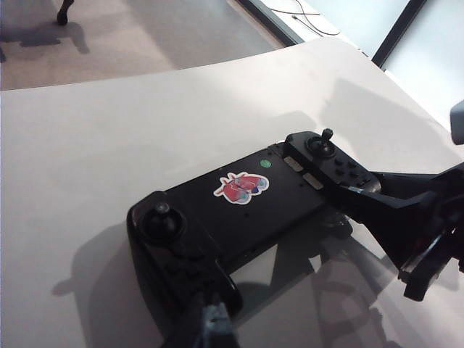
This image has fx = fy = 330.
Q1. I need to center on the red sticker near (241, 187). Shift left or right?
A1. Right

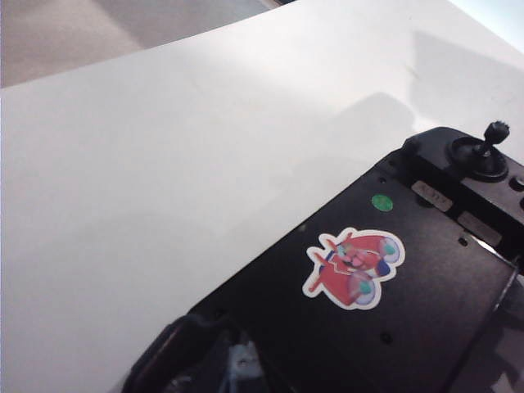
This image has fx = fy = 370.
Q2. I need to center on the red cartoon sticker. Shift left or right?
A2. Right

